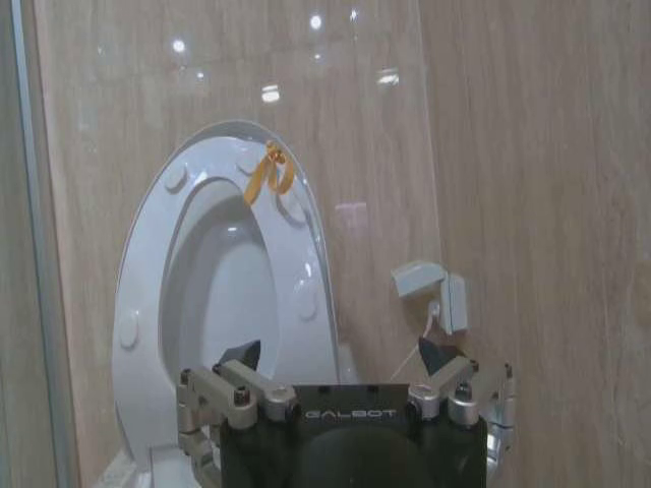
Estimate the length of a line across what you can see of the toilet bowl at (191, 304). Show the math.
Real size ≈ 36.8 cm
Edges: (115, 312), (330, 292)
Apparent size = √((330 − 115)² + (312 − 292)²) = 216 px
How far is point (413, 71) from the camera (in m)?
0.90
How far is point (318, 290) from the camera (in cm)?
50.7
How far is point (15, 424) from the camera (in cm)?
81.4
